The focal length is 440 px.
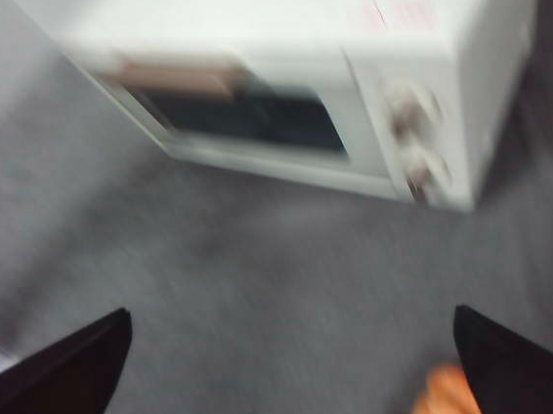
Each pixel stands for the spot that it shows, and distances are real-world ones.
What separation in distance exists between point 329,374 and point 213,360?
11.4 cm

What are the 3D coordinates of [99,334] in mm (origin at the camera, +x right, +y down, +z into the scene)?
(-42, 30, 105)

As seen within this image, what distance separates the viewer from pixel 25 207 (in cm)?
65.3

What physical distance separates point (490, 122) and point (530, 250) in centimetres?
10.6

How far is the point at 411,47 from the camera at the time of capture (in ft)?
0.762

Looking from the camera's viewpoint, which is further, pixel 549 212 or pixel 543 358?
pixel 549 212

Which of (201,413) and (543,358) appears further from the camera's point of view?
(201,413)

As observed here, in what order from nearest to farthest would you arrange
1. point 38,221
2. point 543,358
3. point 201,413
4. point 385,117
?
1. point 543,358
2. point 385,117
3. point 201,413
4. point 38,221

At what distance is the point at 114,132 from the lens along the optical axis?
2.168 ft

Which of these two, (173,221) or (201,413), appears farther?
(173,221)

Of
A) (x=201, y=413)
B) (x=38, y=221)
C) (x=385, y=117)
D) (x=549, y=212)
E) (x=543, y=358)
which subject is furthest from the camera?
(x=38, y=221)

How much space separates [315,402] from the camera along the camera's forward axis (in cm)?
35.3

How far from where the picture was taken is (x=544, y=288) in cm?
32.6

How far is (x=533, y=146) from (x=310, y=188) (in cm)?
21.0

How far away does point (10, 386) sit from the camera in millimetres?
83

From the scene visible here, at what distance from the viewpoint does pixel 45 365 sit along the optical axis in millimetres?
90

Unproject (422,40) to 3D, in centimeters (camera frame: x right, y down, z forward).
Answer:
(7.6, -8.7, 22.9)

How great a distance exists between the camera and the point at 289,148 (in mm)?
416

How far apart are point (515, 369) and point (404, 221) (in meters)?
0.320

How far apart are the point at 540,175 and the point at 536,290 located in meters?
0.104

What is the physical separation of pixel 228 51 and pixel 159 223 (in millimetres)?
277

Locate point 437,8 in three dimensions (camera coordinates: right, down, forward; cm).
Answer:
(8.6, -10.7, 23.7)

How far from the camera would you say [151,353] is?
17.32 inches
